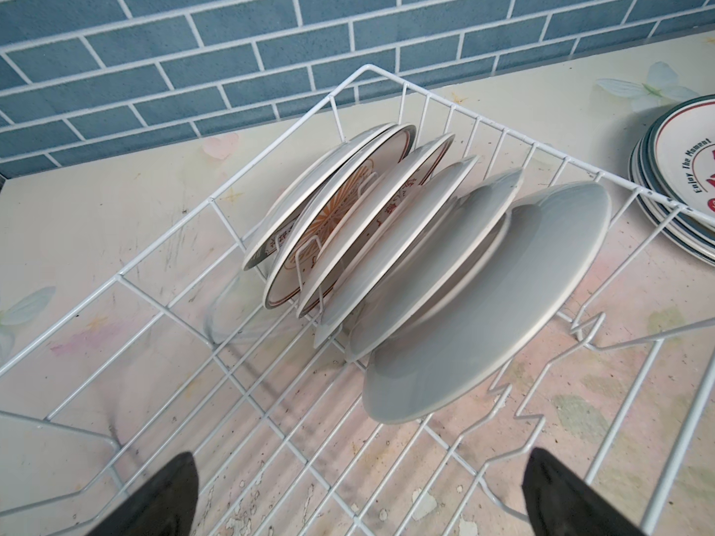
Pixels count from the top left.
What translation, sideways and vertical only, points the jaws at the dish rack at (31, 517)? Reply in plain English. Needs 0.278 m left and 0.213 m down to point at the dish rack at (31, 517).
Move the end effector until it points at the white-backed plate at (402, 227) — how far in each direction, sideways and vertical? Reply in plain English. Shift it 0.028 m right and 0.024 m up.
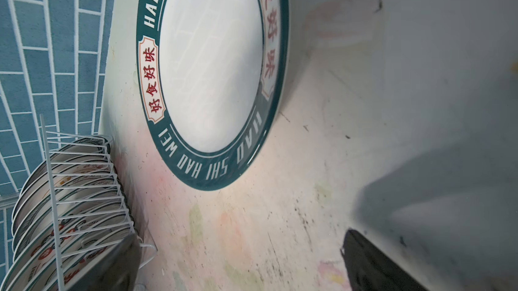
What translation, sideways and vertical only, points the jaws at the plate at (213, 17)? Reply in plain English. Needs 0.019 m left and 0.085 m up to point at the plate at (213, 17).
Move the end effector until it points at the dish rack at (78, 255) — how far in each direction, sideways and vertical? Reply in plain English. Shift it 0.223 m left and 0.195 m down.
